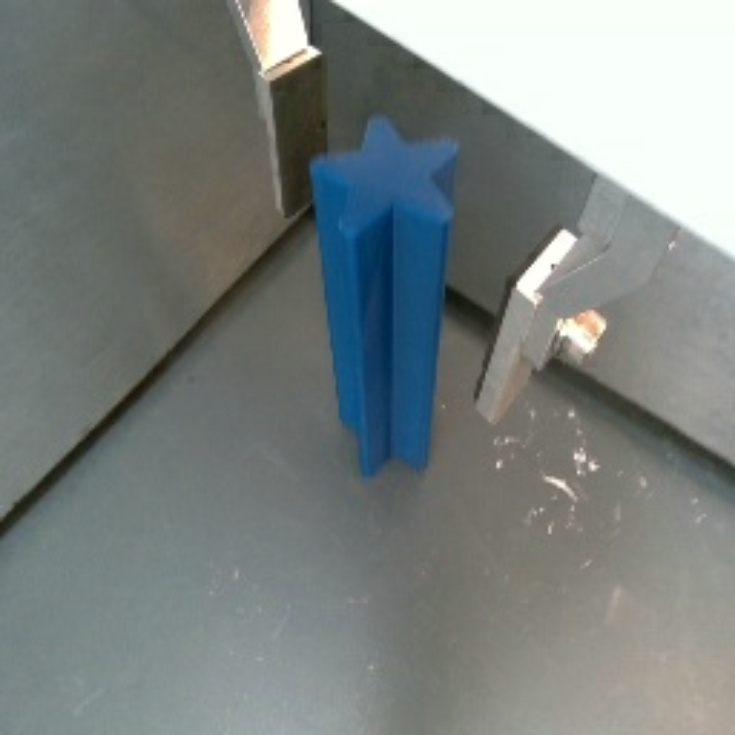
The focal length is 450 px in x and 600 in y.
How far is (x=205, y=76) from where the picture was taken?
0.236m

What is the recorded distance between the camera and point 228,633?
168mm

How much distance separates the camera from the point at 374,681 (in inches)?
6.20

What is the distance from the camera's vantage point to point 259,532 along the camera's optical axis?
0.186m

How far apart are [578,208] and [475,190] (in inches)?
1.91

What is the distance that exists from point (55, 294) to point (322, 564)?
147mm

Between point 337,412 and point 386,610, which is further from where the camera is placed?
point 337,412

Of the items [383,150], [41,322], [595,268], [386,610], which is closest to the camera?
[595,268]

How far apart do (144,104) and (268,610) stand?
0.616ft

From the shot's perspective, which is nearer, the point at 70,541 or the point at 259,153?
the point at 70,541

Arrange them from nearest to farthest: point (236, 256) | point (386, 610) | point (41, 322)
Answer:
point (386, 610) → point (41, 322) → point (236, 256)

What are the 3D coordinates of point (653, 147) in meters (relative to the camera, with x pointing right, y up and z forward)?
(0.045, 0.026, 0.068)

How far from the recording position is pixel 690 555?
0.172 metres

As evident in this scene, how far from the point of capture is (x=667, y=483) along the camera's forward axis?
0.186 m

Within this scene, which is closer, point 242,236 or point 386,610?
point 386,610

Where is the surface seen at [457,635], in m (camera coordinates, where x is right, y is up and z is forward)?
(0.036, -0.073, 0.163)

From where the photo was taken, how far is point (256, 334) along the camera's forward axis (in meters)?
0.238

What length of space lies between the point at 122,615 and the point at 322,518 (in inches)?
3.23

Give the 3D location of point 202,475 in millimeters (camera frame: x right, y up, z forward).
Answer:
(-70, -35, 200)

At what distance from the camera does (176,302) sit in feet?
0.743

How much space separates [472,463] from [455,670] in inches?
2.52

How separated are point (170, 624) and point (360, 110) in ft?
0.710

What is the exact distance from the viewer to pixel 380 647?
163 millimetres
